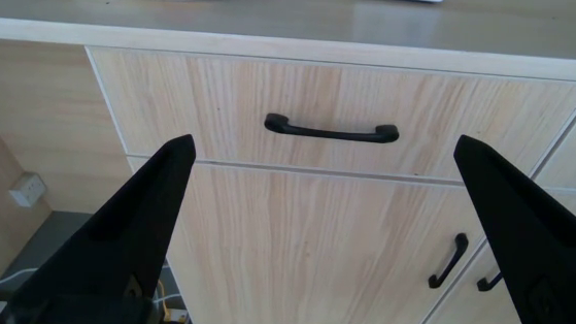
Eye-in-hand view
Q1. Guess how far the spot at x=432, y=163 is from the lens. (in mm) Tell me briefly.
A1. 334 millimeters, roughly.

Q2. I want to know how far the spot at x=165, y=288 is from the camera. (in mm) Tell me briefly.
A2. 1097 millimeters or so.

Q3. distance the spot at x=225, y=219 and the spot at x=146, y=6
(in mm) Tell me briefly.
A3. Best guess: 250 millimeters.

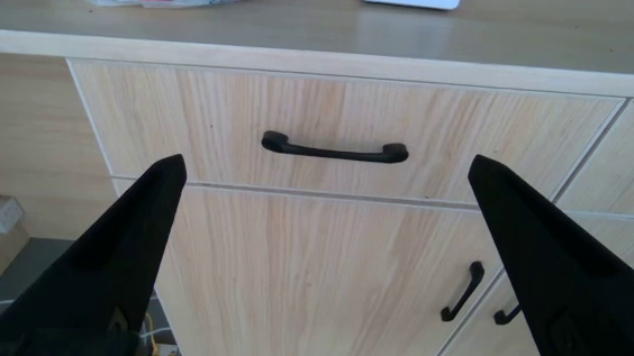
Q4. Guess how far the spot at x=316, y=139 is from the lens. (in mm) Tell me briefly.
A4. 314 millimeters, roughly.

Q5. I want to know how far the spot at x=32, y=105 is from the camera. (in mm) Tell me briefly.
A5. 877 millimeters or so.

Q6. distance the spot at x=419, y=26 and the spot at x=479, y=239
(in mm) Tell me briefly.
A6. Best guess: 224 millimeters.

